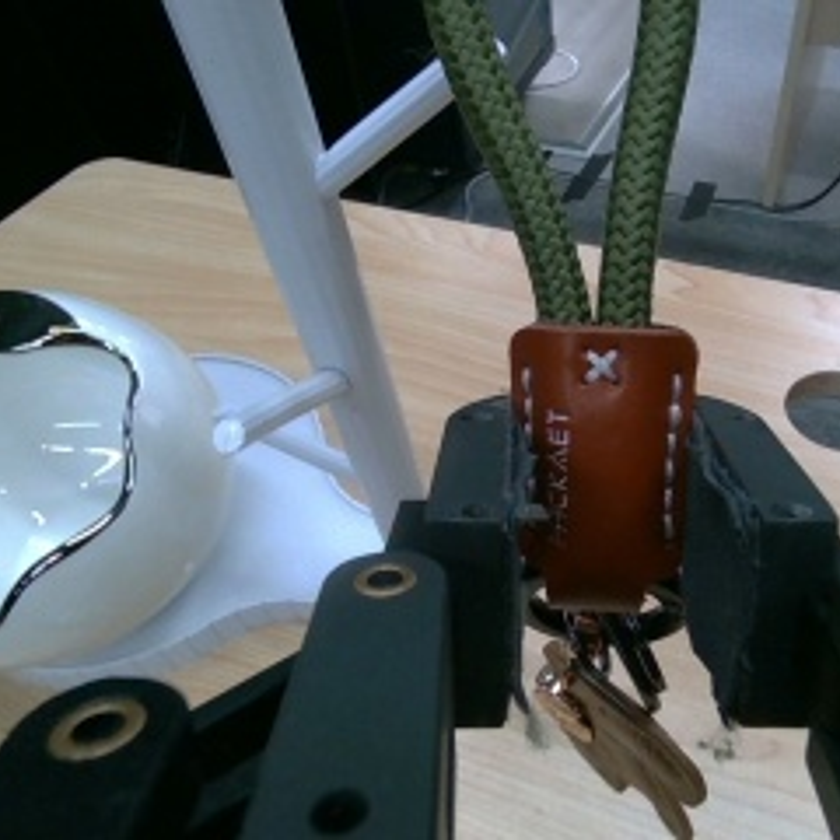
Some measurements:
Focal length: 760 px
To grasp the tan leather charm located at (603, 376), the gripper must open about 0.7 inches.
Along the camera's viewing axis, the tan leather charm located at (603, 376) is 3.5 inches out.
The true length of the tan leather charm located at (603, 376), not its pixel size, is 1.4 inches.
